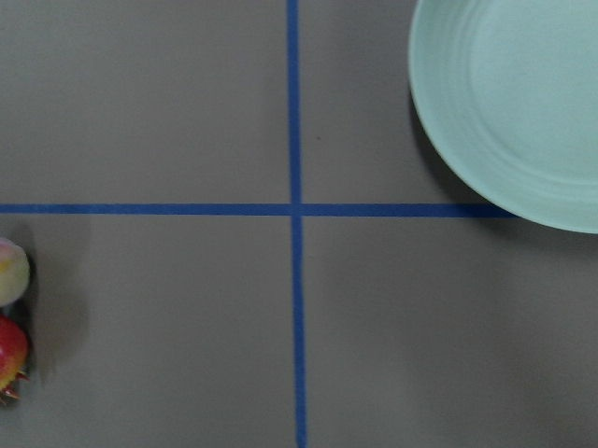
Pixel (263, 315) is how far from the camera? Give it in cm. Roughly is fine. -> Approximately 37 cm.
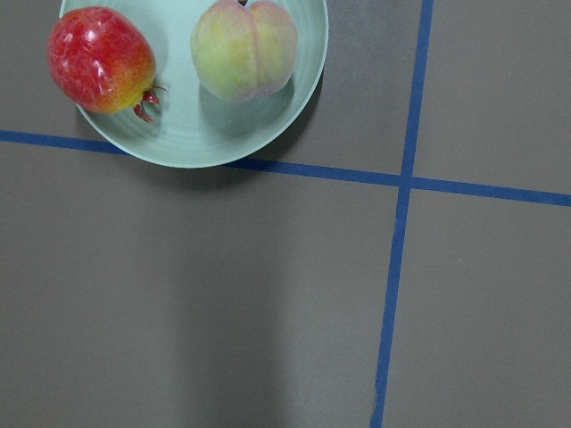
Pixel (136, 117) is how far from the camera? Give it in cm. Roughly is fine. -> Approximately 37 cm.
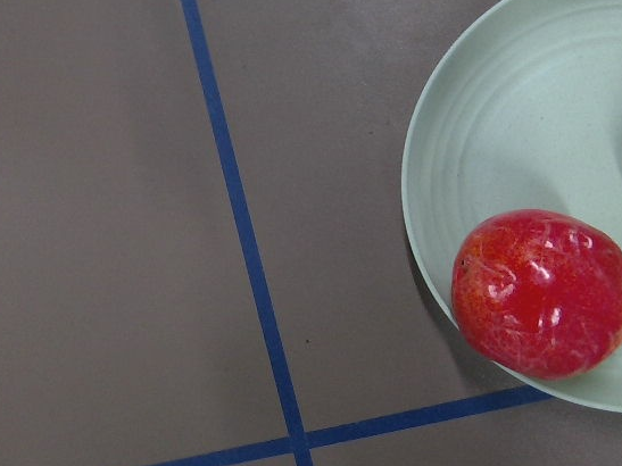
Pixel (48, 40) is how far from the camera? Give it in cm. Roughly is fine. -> Approximately 35 cm.
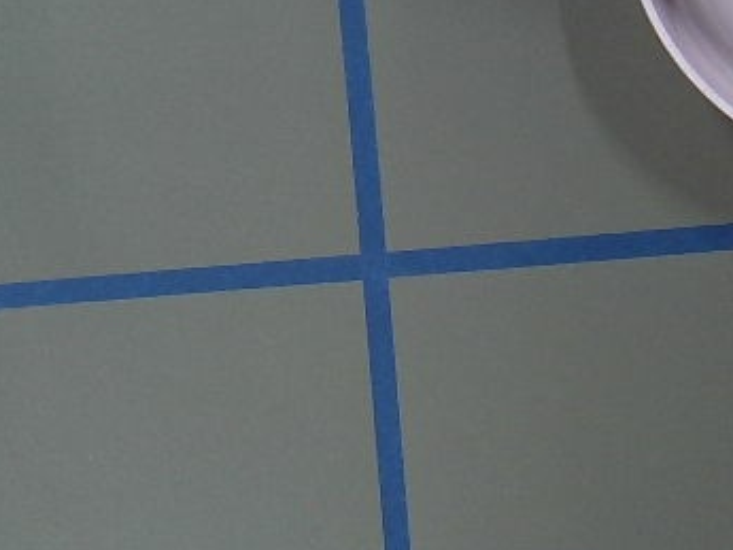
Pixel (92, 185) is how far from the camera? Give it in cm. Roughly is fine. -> Approximately 40 cm.
